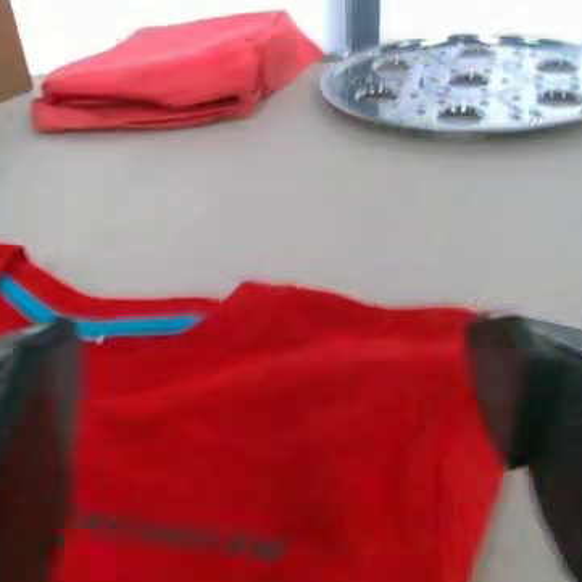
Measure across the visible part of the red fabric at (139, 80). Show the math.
Real size: about 22.2 cm
Opposite edges: (42, 95), (321, 55)
Apparent size = sqrt((321 - 42)^2 + (95 - 55)^2) = 282 px
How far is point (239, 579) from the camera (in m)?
0.148
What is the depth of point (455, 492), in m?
0.158
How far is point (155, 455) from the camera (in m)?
0.181
